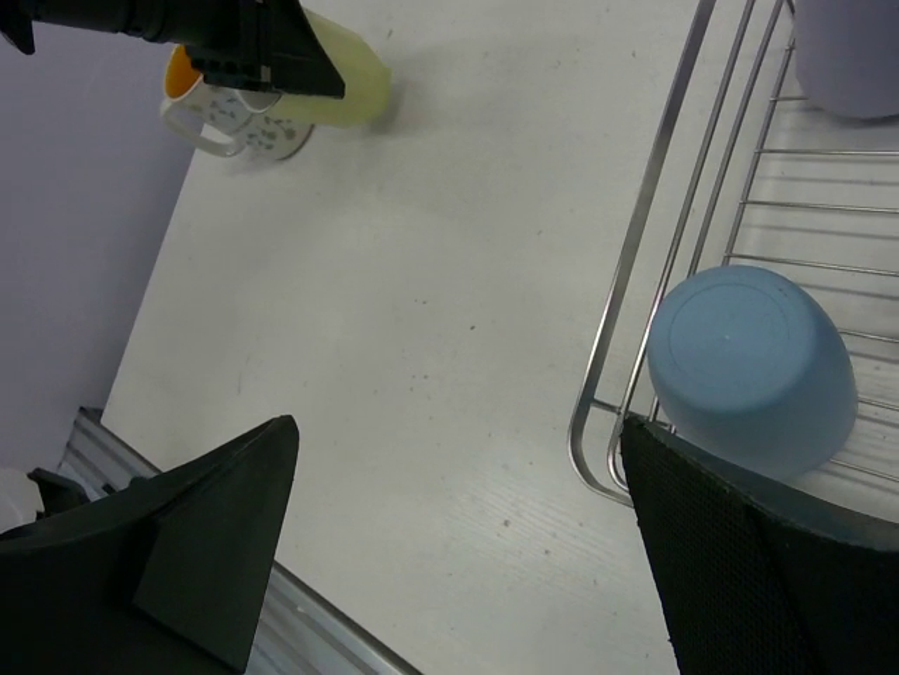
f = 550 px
Would turning the camera right swing it away from or toward the lavender cup seen at (850, 56)?
toward

With y pointing up, when moving the mouse from the upturned light blue cup seen at (752, 366) to the lavender cup seen at (850, 56), is the vertical offset positive or negative?
positive

